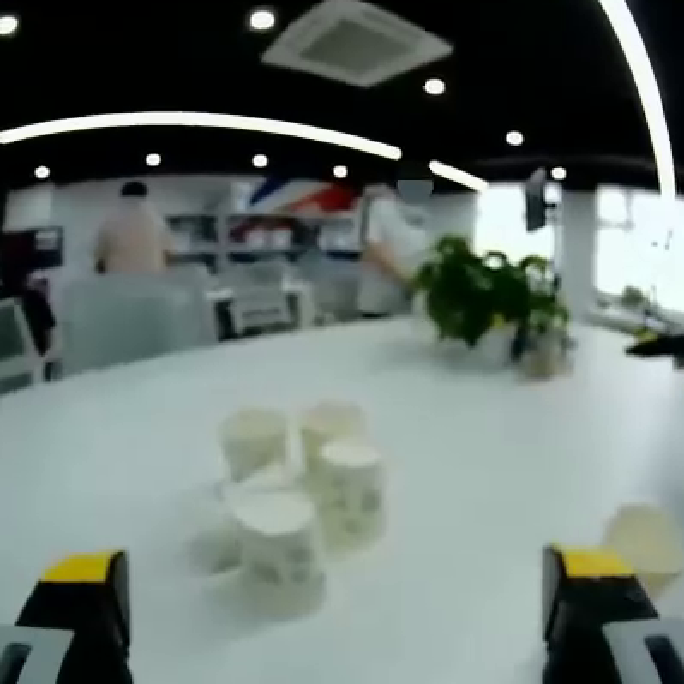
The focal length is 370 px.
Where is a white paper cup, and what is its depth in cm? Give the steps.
Location: (251, 434)
Opposite edges: (224, 450), (285, 432)
Size in the image = √((285 - 224)² + (450 - 432)²) = 64 px
Actual size ≈ 6.1 cm
Distance from the camera = focal length × actual size / size in the image = 370 × 6.1 / 64 = 35.3 cm
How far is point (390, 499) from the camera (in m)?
0.364
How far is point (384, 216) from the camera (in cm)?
147.7
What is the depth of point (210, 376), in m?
0.774
